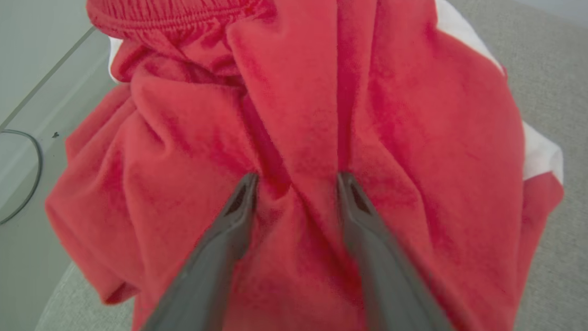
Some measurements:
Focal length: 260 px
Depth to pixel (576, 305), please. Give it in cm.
12.2 centimetres
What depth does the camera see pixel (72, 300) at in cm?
14.6 centimetres
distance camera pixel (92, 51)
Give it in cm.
67.1 centimetres
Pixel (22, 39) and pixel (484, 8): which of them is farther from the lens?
pixel (22, 39)
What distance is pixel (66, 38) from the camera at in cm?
60.0 centimetres
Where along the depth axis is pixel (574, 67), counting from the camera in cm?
18.9 centimetres
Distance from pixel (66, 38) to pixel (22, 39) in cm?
9.5 centimetres
